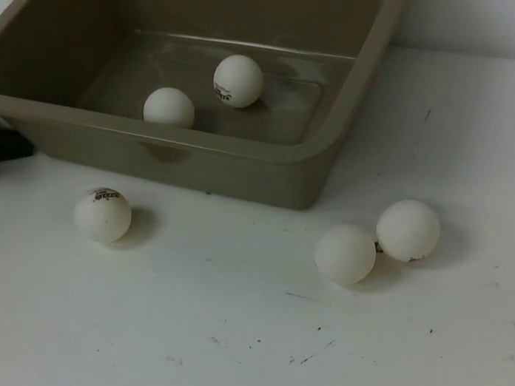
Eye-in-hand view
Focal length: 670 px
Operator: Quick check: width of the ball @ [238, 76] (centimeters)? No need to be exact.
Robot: 4 centimeters
